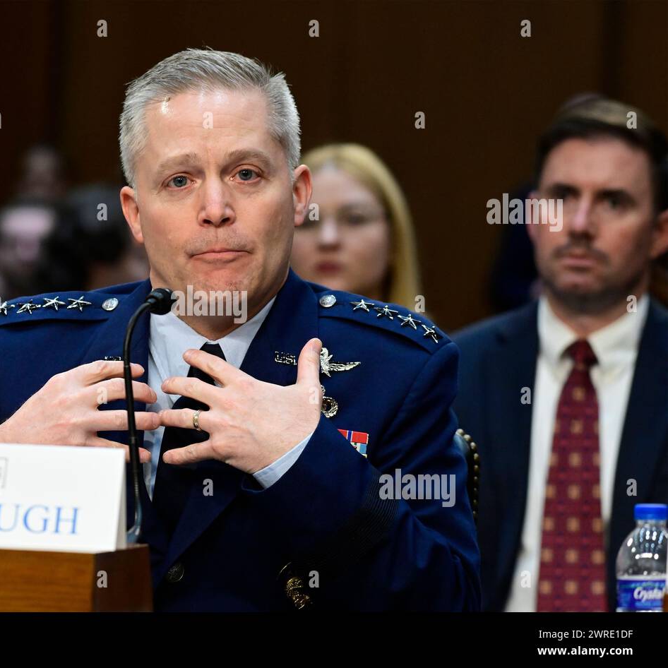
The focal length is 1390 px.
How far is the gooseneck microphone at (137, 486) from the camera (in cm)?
204.5
